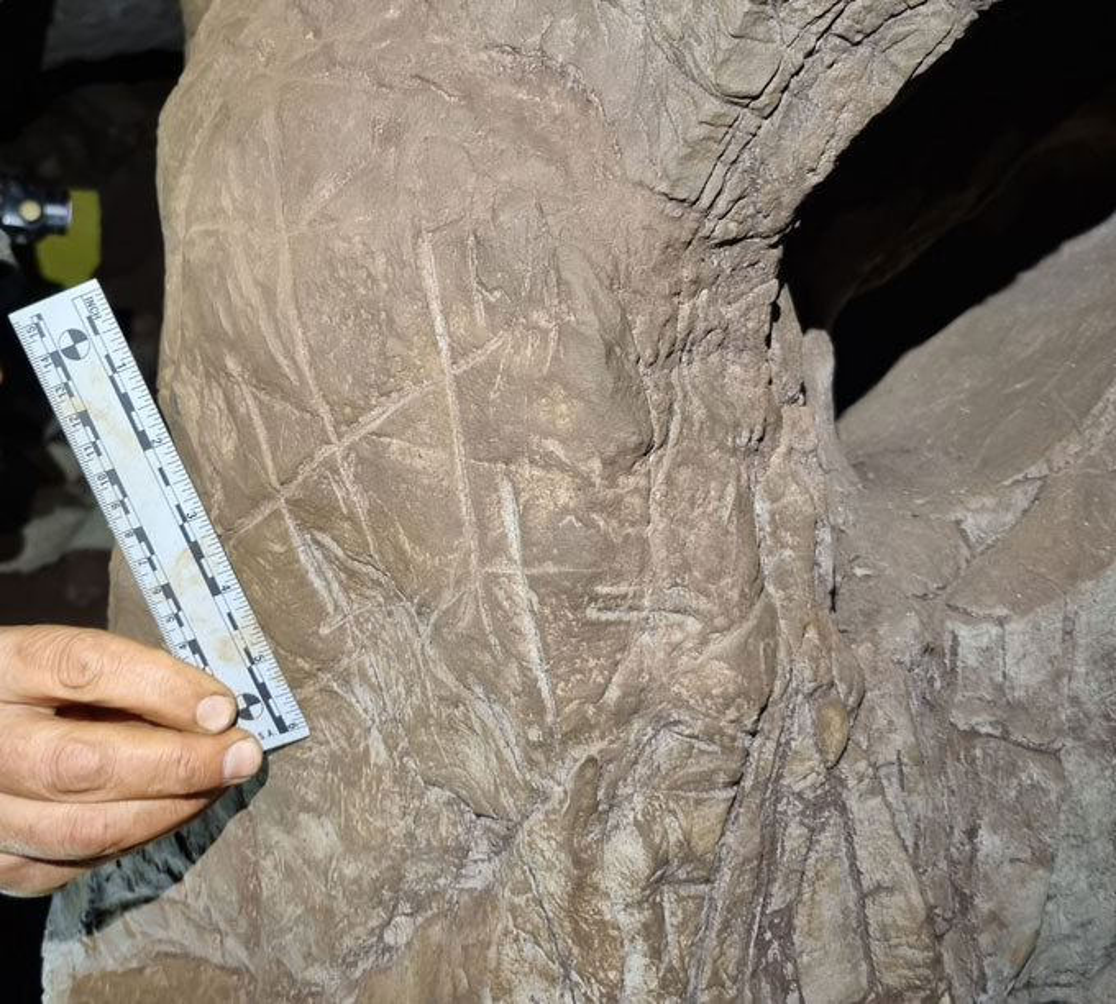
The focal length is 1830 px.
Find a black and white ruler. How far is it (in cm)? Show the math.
Pixel: (155, 504)
Endpoints: (50, 297), (276, 747)
Span in the image = √((276 - 50)² + (747 - 297)²) = 504 px
Real span ≈ 15.8 cm
Depth = focal length × real span / span in the image = 1830 × 15.8 / 504 = 57.4 cm
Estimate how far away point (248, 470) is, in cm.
55.2
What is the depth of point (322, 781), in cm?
57.0
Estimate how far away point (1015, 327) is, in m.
0.616
